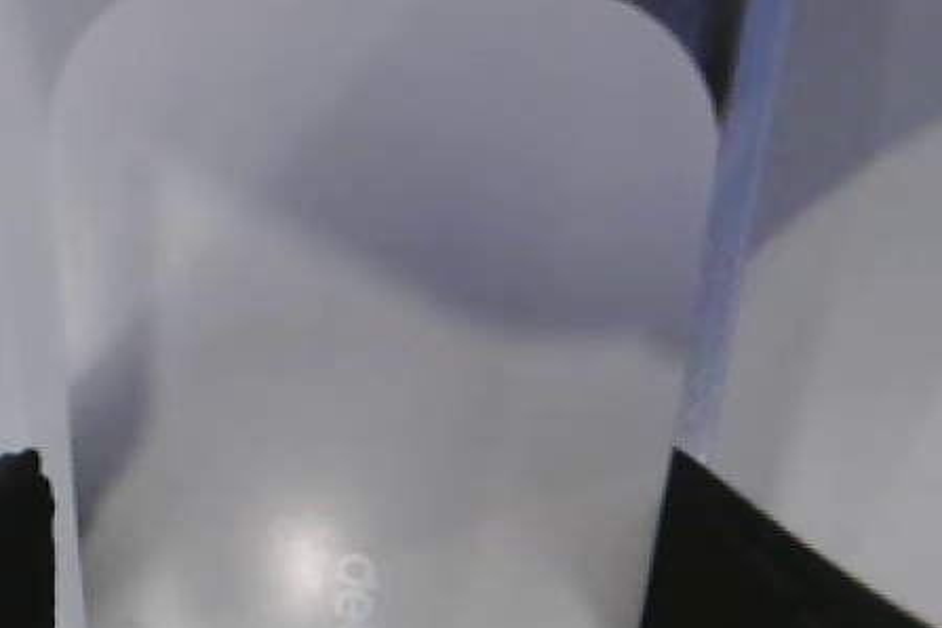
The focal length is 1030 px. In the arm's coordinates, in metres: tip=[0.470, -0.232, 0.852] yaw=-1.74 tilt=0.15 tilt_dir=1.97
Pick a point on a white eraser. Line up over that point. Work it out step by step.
White eraser: at (378, 380)
Where the gripper would land: (330, 513)
Error right in the picture ≈ 0.006 m
Error up in the picture ≈ 0.023 m
Picture right, in the arm's axes = (cos(yaw), sin(yaw)) = (cos(-1.74), sin(-1.74)) = (-0.168, -0.986)
Picture up, in the arm's axes = (-sin(yaw), cos(yaw)) = (0.986, -0.168)
Move = error right × picture right + error up × picture up = 0.006 × (-0.168, -0.986) + 0.023 × (0.986, -0.168) = (0.022, -0.010) m
Target = tip + move = (0.470, -0.232) + (0.022, -0.010) = (0.492, -0.242) m
Distance to move = √(0.022² + (-0.010)²) = 0.024 m
Already lined up (within 0.02 m)? 0.024 ≥ 0.02, so no
